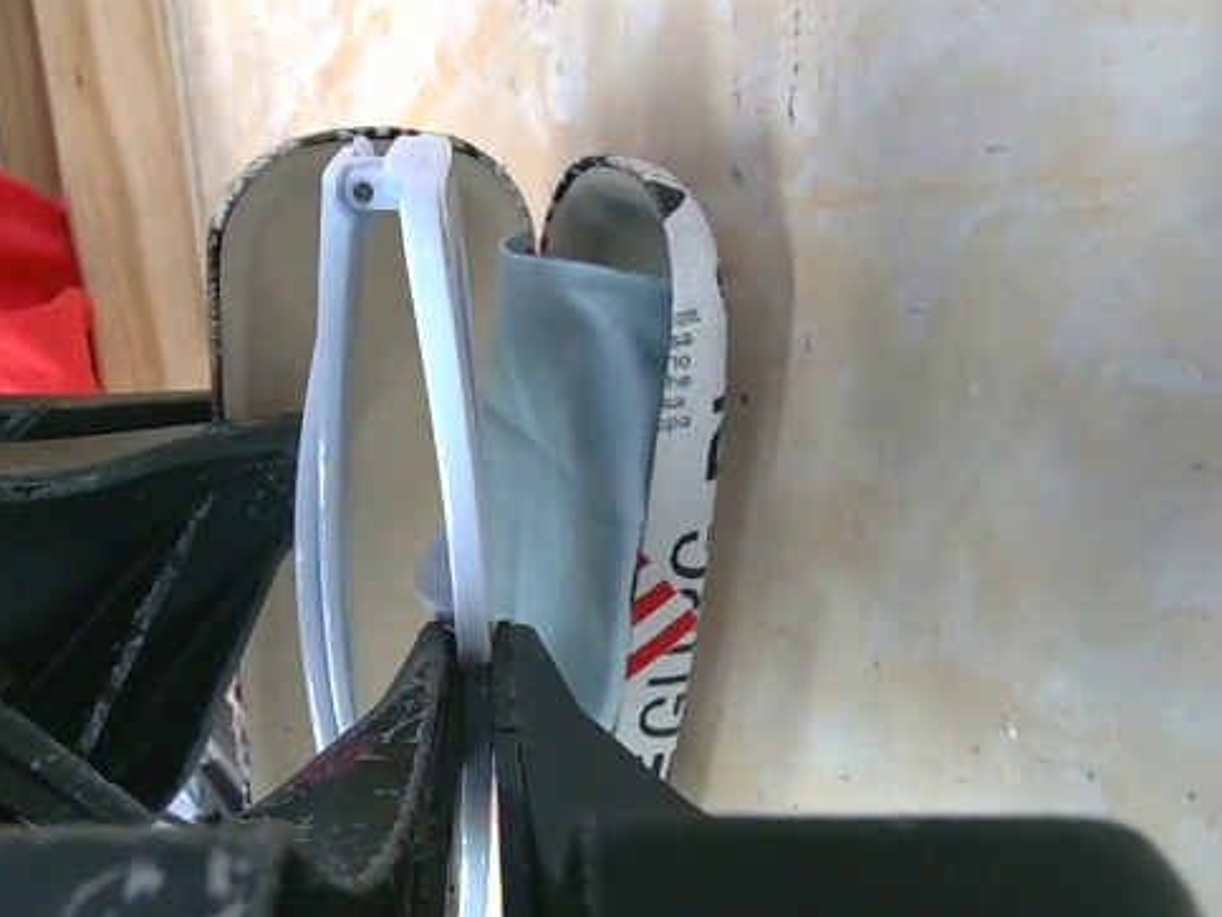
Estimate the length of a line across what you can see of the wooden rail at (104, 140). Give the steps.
Real size ≈ 5.3 cm
Endpoints: (55, 149), (187, 127)
Size in the image = √((187 - 55)² + (149 - 127)²) = 134 px
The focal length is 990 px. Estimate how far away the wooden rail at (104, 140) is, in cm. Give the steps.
Distance = focal length · real size / size in the image = 990 · 5.3 / 134 = 39.2 cm
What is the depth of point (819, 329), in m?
0.151
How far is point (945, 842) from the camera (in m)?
0.034
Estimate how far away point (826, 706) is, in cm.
16.2
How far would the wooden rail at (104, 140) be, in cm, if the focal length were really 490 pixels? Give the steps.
Distance = focal length · real size / size in the image = 490 · 5.3 / 134 = 19.4 cm
